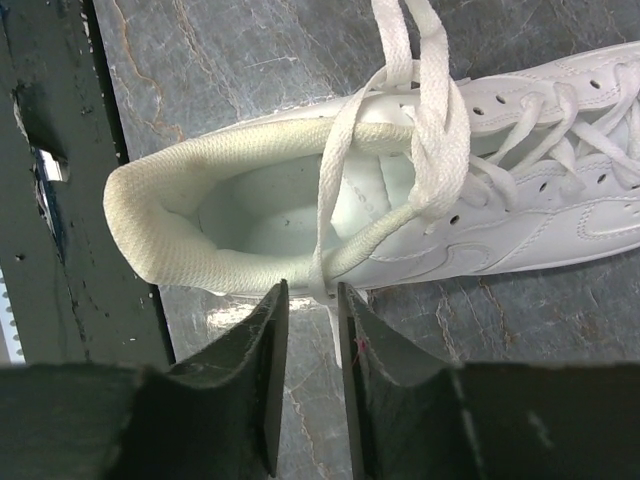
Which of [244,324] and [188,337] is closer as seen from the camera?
[244,324]

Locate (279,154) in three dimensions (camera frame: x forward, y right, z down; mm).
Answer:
(151, -15, -33)

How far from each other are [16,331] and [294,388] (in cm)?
21.3

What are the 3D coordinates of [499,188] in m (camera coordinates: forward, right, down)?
(0.129, 0.060, -0.017)

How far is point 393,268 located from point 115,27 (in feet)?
0.828

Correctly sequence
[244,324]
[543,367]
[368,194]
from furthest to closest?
1. [368,194]
2. [244,324]
3. [543,367]

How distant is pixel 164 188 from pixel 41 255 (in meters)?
0.193

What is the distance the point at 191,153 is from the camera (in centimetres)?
14.9

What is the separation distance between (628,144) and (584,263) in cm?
8.7

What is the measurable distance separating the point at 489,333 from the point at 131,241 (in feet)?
0.636

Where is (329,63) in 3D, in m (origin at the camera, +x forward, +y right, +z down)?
(0.233, 0.007, -0.106)

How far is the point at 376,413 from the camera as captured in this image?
2.35 inches

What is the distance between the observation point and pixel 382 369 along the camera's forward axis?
72mm

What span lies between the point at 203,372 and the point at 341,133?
8.0 centimetres

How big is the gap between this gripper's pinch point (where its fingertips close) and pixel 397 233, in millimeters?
44

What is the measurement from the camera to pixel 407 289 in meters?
0.232

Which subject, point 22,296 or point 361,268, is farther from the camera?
point 22,296

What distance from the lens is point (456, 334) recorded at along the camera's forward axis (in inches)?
8.97

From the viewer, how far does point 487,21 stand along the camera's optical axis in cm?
21.4

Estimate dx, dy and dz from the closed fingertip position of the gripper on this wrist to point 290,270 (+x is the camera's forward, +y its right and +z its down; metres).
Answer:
(0.004, -0.009, -0.009)

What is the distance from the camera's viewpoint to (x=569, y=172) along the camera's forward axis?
137 mm

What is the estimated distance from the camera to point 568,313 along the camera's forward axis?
0.707ft

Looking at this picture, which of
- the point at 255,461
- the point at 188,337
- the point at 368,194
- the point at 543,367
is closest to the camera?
the point at 543,367

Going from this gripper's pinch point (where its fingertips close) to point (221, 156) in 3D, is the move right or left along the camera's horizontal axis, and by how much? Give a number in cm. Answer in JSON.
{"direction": "left", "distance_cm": 3.6}

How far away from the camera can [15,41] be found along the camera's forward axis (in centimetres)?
27.1

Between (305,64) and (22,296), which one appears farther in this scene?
(22,296)

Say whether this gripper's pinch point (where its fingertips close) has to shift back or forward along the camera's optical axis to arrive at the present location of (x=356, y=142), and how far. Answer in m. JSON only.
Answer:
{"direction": "back", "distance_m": 0.028}
